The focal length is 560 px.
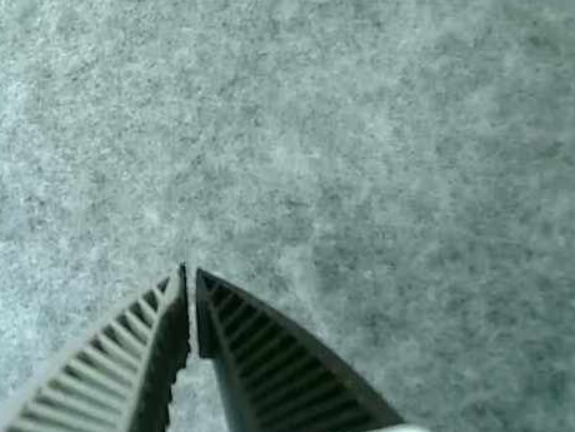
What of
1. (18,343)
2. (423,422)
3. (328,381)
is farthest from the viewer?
(18,343)

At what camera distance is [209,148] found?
176 millimetres

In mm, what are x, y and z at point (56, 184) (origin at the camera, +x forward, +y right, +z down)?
(183, -77, -10)

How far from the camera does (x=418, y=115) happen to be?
166 mm

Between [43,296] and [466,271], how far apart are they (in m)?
0.13

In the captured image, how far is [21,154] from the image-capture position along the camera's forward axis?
0.19 metres

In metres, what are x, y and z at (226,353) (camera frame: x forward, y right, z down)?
(0.103, -0.011, 0.025)

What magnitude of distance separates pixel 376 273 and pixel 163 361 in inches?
2.96

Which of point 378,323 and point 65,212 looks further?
point 65,212

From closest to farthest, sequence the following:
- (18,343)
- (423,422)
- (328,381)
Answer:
(328,381)
(423,422)
(18,343)

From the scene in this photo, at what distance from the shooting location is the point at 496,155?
6.33 inches

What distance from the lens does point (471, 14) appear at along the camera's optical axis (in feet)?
0.56

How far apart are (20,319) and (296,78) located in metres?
0.12

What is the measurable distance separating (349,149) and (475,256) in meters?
0.05

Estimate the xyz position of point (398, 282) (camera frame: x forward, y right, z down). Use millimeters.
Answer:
(159, 30, 18)

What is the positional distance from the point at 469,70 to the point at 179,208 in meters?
0.10

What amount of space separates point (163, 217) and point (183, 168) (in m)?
0.02

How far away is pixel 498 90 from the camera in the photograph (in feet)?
0.54

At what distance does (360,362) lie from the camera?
157 mm

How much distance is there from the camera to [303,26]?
0.583 feet

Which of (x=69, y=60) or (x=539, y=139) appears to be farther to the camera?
(x=69, y=60)

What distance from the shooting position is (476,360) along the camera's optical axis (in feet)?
0.50

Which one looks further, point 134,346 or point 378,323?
point 378,323
